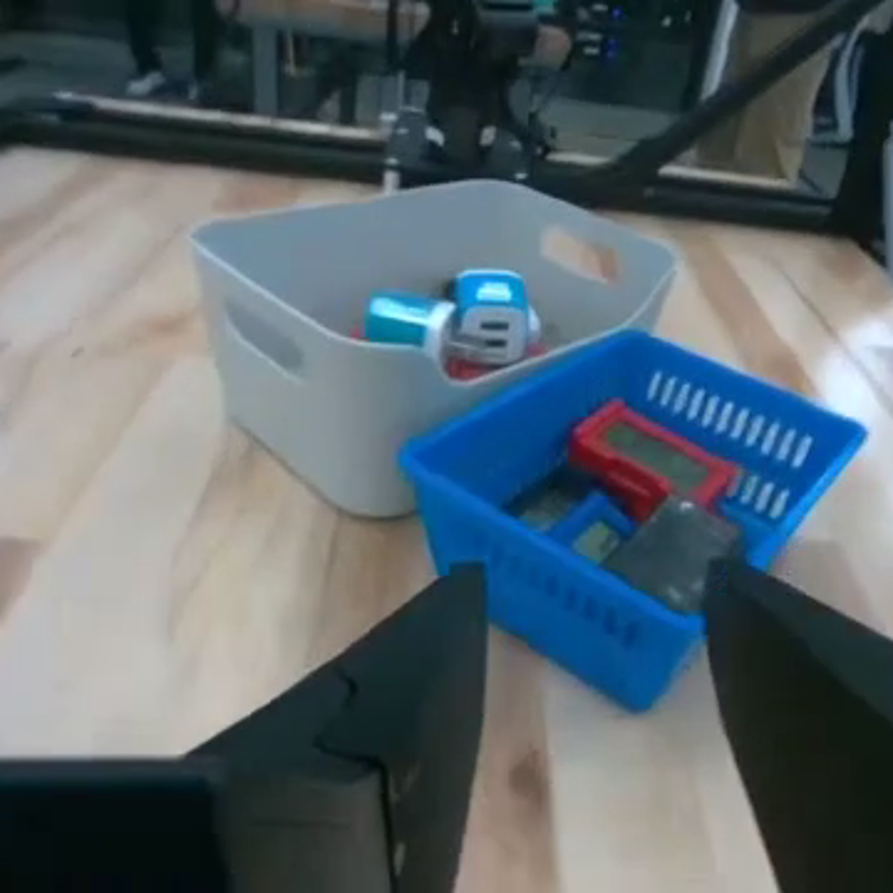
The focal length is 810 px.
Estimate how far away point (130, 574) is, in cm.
28.0
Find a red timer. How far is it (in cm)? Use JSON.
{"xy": [646, 462], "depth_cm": 32.5}
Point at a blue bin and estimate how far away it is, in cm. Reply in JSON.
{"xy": [564, 606], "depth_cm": 24.6}
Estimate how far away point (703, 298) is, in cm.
56.6
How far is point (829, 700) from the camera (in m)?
0.07
